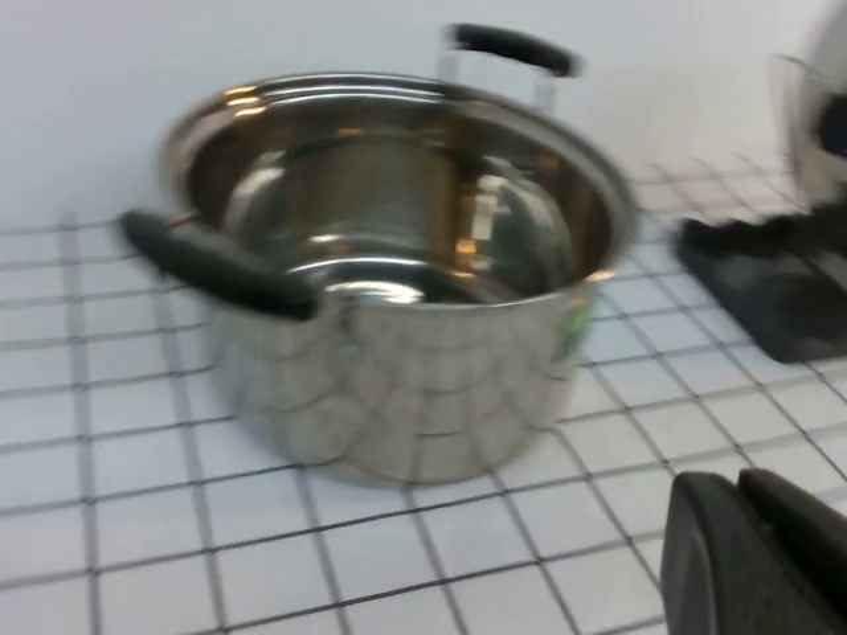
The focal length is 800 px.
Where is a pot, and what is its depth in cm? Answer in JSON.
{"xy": [401, 241], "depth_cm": 53.5}
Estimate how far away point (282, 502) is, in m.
0.395
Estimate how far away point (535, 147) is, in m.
0.478
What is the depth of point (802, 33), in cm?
68.8
